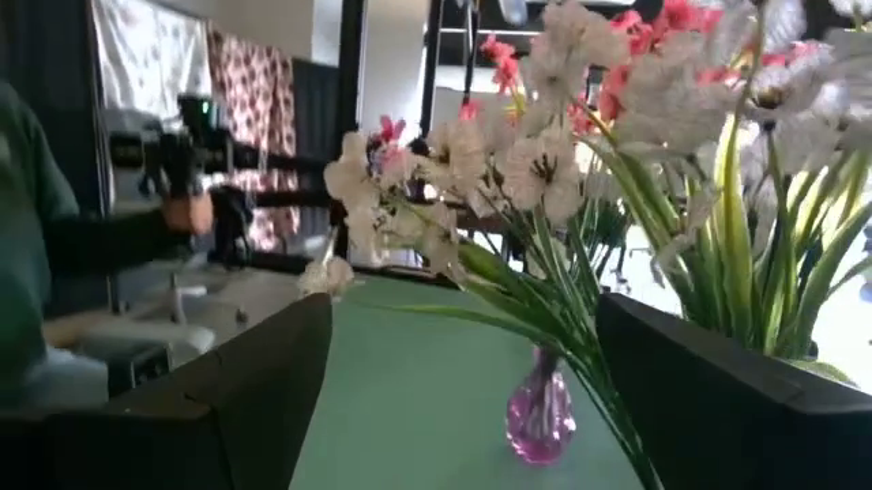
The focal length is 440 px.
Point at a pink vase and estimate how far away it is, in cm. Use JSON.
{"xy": [540, 422], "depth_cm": 39.7}
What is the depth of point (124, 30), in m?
2.411
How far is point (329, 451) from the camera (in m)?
0.396
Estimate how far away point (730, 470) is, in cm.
6.6
